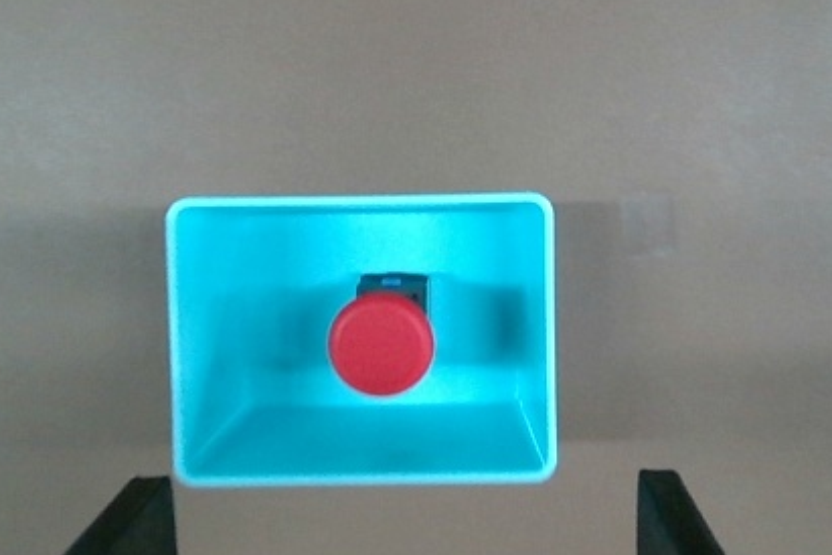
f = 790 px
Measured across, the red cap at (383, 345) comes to 0.038 m.
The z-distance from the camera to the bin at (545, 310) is 0.293 m.
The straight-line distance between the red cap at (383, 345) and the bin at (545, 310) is 0.061 m.
